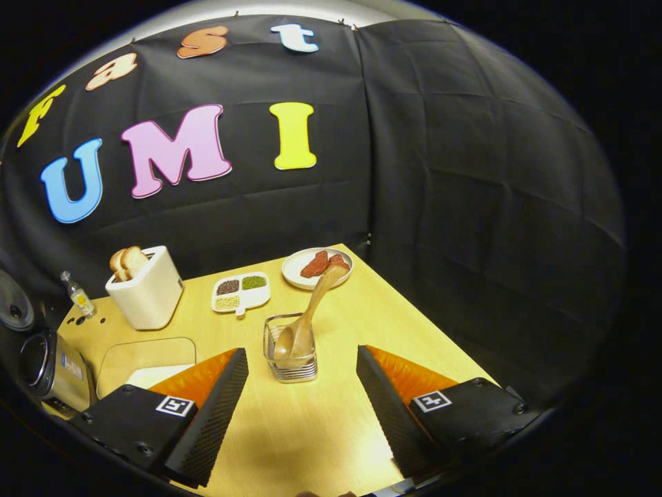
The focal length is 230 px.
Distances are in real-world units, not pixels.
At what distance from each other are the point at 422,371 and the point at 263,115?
845 millimetres

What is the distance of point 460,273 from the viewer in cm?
76.3

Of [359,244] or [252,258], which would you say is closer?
[252,258]

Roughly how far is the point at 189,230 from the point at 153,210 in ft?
0.52

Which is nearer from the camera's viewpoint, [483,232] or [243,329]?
[243,329]

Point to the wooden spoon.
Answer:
[307,314]

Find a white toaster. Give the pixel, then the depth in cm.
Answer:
(145, 290), 35.2 cm

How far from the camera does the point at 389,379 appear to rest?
0.09 m

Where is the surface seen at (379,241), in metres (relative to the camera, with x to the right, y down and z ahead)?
(0.238, -0.040, 1.061)

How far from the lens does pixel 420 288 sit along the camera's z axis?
93.6cm

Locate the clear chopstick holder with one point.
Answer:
[292,365]

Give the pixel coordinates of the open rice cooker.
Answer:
(53, 373)

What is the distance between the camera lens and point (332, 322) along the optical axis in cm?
43.4

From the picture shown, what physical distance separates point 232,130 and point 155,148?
0.27m

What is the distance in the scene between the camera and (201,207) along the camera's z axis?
631 mm

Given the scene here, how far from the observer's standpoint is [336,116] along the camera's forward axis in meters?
0.76

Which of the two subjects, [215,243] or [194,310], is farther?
[215,243]

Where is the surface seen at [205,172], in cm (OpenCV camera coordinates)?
(-39.7, -28.8, 59.6)

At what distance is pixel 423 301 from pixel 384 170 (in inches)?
27.21

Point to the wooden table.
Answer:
(298,428)

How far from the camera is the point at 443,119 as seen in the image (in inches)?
24.21

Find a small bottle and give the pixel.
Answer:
(78, 295)

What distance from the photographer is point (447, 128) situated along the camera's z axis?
2.040 ft
